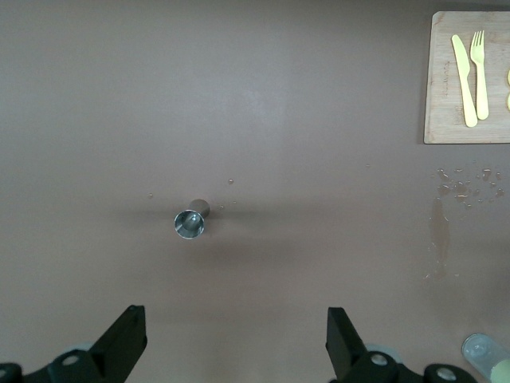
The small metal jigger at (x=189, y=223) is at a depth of 51.8 cm.
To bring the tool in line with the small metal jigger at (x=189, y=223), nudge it left.
